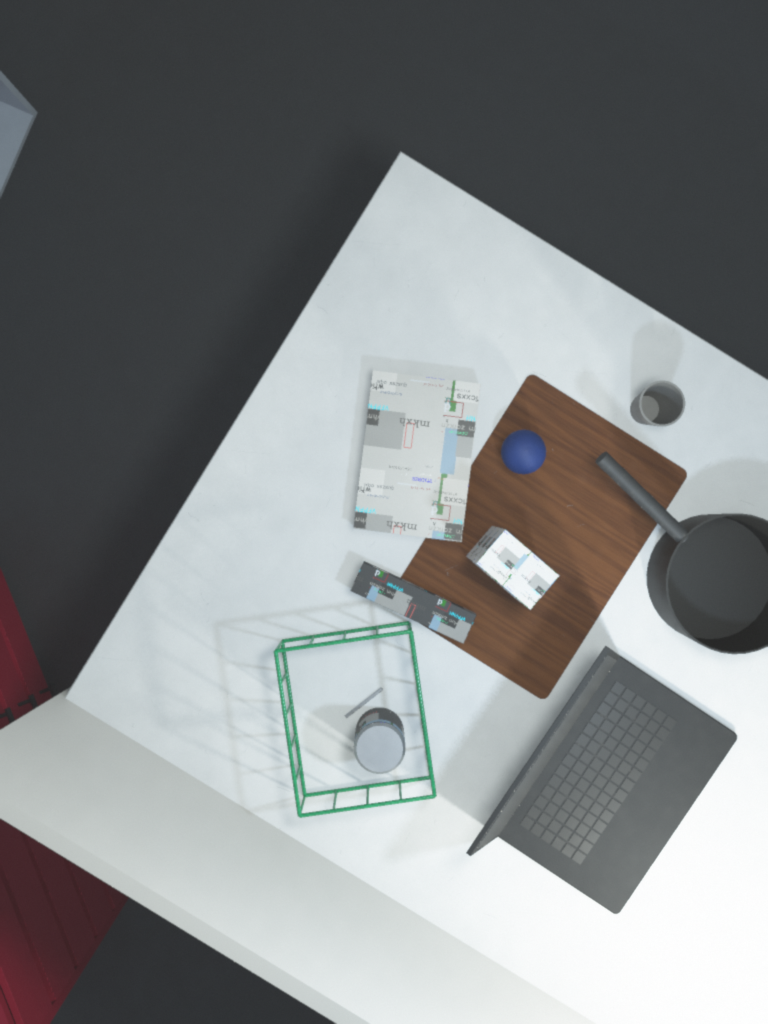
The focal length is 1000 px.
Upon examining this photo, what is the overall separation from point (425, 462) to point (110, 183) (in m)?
1.15

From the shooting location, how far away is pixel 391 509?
4.893 feet

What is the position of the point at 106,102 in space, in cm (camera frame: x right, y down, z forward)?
(-60.7, -89.6, 217.8)

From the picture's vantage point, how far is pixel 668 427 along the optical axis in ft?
4.98

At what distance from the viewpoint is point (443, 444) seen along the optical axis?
149.0cm

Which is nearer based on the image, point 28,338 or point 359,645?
point 359,645

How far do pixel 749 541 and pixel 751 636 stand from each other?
0.482ft

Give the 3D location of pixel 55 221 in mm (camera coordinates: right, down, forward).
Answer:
(-720, -636, 2181)

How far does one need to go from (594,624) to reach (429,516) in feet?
1.00

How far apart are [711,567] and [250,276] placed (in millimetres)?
1197

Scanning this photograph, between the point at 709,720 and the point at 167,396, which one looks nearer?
the point at 709,720

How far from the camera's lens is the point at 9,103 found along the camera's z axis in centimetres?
214.8

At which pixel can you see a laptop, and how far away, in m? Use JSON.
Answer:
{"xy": [610, 781], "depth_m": 1.514}

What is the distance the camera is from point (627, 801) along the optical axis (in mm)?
1515

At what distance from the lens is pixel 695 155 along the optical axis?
2.18 meters

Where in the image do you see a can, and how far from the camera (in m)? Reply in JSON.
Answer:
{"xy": [379, 740], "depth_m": 1.414}

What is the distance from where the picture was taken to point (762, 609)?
1.52 m

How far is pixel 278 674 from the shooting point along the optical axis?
4.653 ft

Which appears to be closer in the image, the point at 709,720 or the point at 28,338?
the point at 709,720
